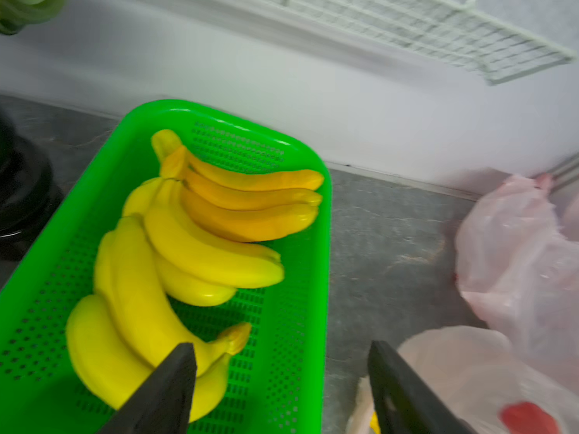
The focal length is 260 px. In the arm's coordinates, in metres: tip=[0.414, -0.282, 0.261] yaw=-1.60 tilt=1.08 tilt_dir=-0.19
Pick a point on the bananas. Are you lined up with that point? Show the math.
Bananas: at (192, 246)
Going straight down, the gripper lands at: (218, 380)
Gap right in the image ~ -0.044 m
Gap up in the image ~ 0.106 m
Image right, in the arm's axes = (cos(yaw), sin(yaw)) = (cos(-1.60), sin(-1.60)) = (-0.029, -1.000)
Image up, in the arm's axes = (-sin(yaw), cos(yaw)) = (1.000, -0.029)
Move = gap right * image right + gap up * image up = -0.044 * (-0.029, -1.000) + 0.106 * (1.000, -0.029) = (0.107, 0.041) m
Goal = tip + move = (0.414, -0.282) + (0.107, 0.041) = (0.521, -0.241) m
Distance to move = sqrt(0.107**2 + 0.041**2) = 0.115 m
Lined up (within 0.02 m)? 0.115 >= 0.02, so no
